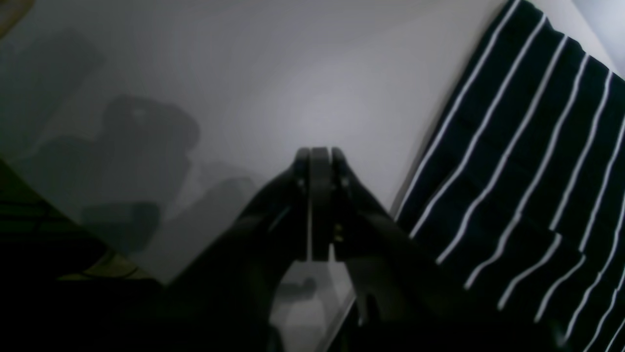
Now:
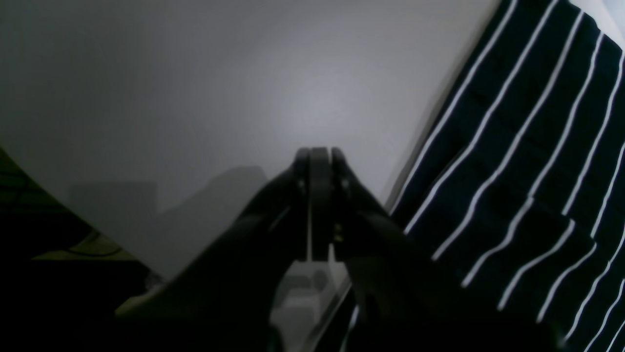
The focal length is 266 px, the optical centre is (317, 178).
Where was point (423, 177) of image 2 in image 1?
[418, 197]
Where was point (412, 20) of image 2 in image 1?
[402, 57]
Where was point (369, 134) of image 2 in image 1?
[367, 160]
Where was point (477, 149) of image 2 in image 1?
[466, 170]
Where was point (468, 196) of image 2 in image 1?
[461, 213]
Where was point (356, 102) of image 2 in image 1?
[355, 132]
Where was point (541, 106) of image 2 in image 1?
[525, 128]
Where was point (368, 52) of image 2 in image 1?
[364, 87]
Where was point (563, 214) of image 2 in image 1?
[551, 229]
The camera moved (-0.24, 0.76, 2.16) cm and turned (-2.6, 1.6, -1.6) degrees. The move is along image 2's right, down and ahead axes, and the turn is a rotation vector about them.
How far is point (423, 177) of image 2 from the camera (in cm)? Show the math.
Same point in image 1: (418, 197)
Lens distortion: small
Corrected for the turn = (418, 197) rotated by (2.6, -1.6, 1.6) degrees = (409, 187)
Disparity in x = 409 - 423 = -14 px
Pixels from centre = 409 - 317 = 92 px
Depth = (focal length * move right - pixels from centre * move ahead) / disparity = (266 * (-0.24) - 92 * 2.16) / (-14) = (-63.84 - 198.72) / (-14) = -262.56 / (-14) = 18.8 cm
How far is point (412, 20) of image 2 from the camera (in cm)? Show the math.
Same point in image 1: (402, 57)
Lens distortion: small
Corrected for the turn = (402, 57) rotated by (2.6, -1.6, 1.6) degrees = (399, 46)
Disparity in y = 46 - 20 = 26 px
Pixels from centre = 46 - 178 = -132 px
Depth = (focal length * move down - pixels from centre * move ahead) / disparity = (266 * 0.76 - (-132) * 2.16) / 26 = (202.16 - (-285.12)) / 26 = 487.28 / 26 = 18.7 cm
